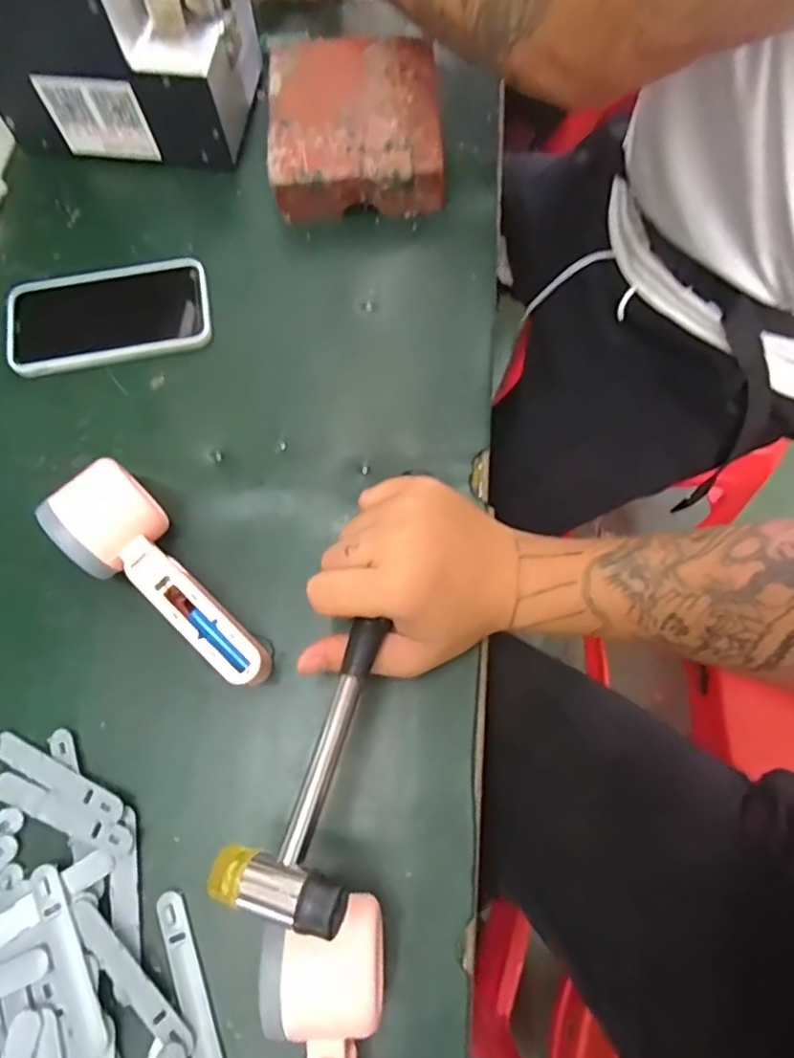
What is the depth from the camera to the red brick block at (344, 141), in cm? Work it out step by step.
Edge pixels: (341, 36), (341, 216)
Real size across the view ≈ 14.1 cm
Size in the image = 216 − 36 = 180 px
Focal length ≈ 630 px
Distance from the camera = focal length × real size ÷ size in the image = 630 × 14.1 ÷ 180 = 49.4 cm
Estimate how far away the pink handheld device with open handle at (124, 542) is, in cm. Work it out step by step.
Edge pixels: (67, 482), (266, 680)
Real size across the view ≈ 17.0 cm
Size in the image = √((266 − 67)² + (680 − 482)²) = 281 px
Distance from the camera = focal length × real size ÷ size in the image = 630 × 17.0 ÷ 281 = 38.1 cm
